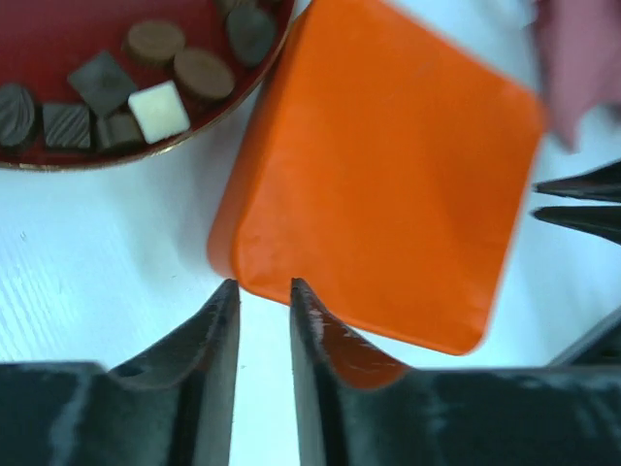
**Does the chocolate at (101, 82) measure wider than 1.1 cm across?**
Yes

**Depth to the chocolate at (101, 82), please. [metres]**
0.225 m

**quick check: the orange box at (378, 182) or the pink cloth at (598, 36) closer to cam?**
The orange box

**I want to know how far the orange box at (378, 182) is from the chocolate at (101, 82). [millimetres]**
164 mm

